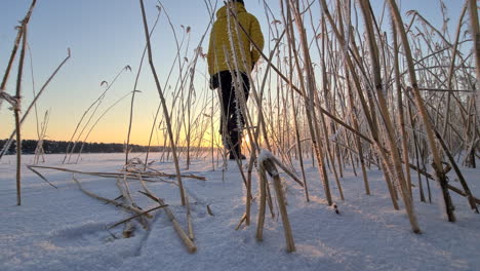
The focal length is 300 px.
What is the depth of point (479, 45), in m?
0.707
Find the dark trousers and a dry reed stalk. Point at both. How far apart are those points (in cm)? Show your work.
Dark trousers: at (232, 109), depth ≈ 331.1 cm
Dry reed stalk: at (400, 111), depth ≈ 88.1 cm
Difference in the image plane ≈ 60.1 cm
Depth difference = 331.1 - 88.1 = 243.0 cm
Straight-line distance = √(difference in the image plane² + depth difference²) = √(60.1² + 243.0²) = 250.3 cm
